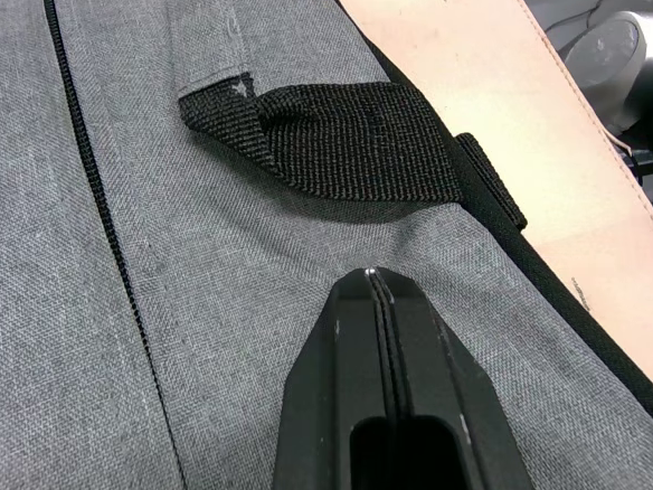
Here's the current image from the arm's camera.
**How far into the scene is pixel x=415, y=211, counting from the camera? [centimetres]**
11.0 centimeters

**I need to know: is the handle strap located at x=328, y=140 over 5 centimeters from the camera? Reply YES or NO.**
YES

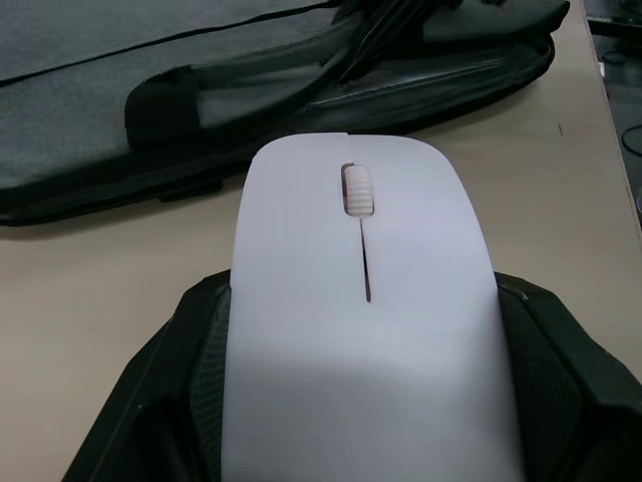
**How far into the scene is pixel x=530, y=449, counting from the camera? [centimetres]**
6.5 centimeters

**I need to know: is the mouse located at x=366, y=332 over 9.8 centimeters from the camera? Reply YES or NO.**
NO

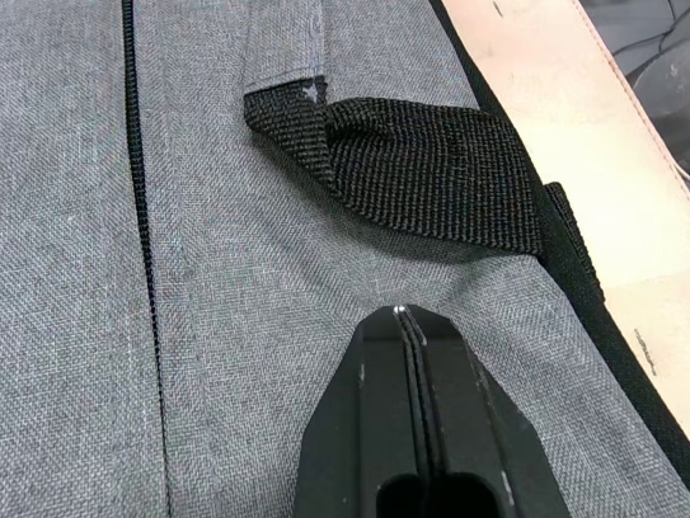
**How far into the scene is the black strap located at x=416, y=173, counting from the camera? [centimetres]**
11.4 centimeters

**I need to know: is pixel x=140, y=93 over 20 centimeters from the camera? Reply YES or NO.**
NO

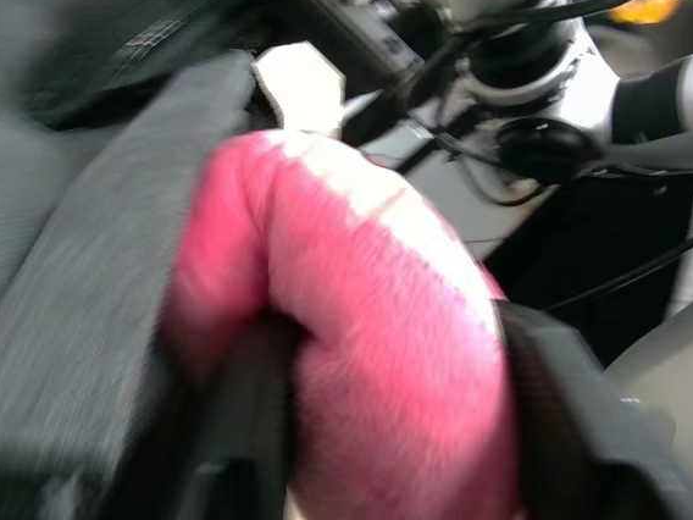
**How far into the scene is the toy located at x=371, y=388, counting from the camera? [centimetres]**
6.5 centimeters

**I need to know: is pixel x=344, y=303 over 10 centimeters from the camera? Reply YES or NO.**
NO

